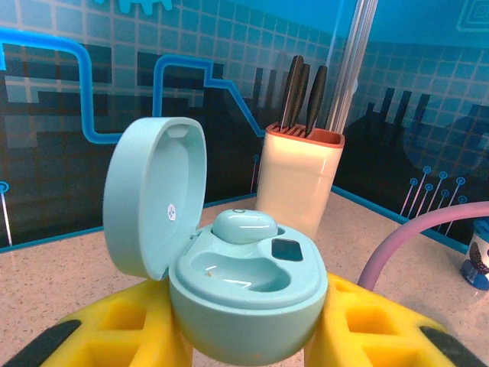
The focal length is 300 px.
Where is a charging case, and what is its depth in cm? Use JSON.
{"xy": [248, 279], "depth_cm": 7.3}
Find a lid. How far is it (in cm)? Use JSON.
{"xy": [155, 183], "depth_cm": 8.0}
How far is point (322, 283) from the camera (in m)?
0.069
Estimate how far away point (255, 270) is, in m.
0.075
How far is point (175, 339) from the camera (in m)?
0.065
